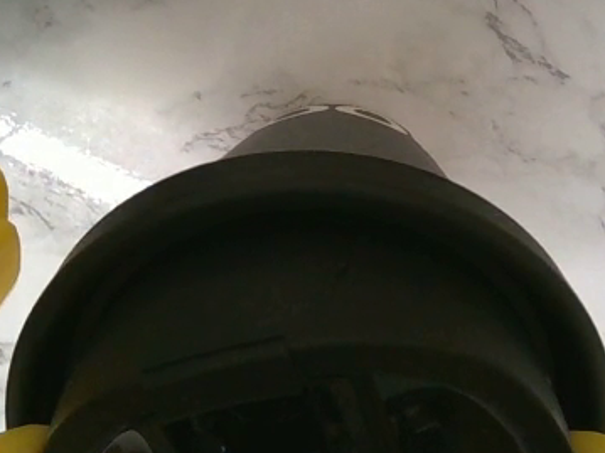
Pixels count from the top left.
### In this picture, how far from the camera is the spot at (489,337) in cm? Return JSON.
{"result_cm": 7.6}

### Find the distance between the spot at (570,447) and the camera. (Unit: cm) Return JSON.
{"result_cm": 7.8}

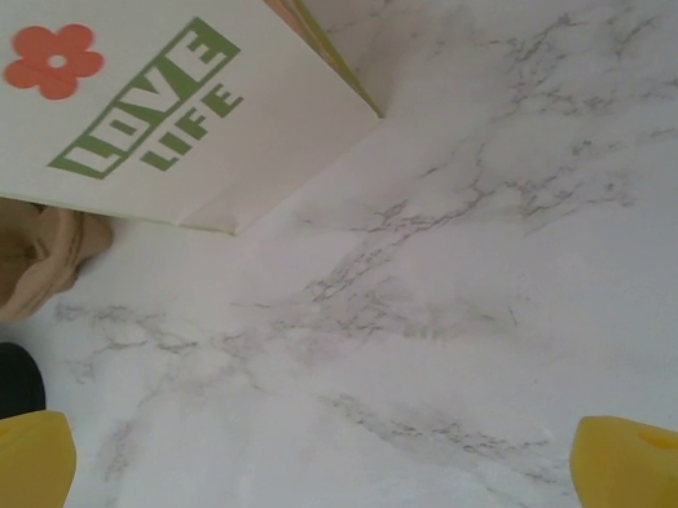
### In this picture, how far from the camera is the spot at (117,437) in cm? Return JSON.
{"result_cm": 32.0}

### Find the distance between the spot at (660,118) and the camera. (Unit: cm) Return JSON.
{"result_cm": 22.1}

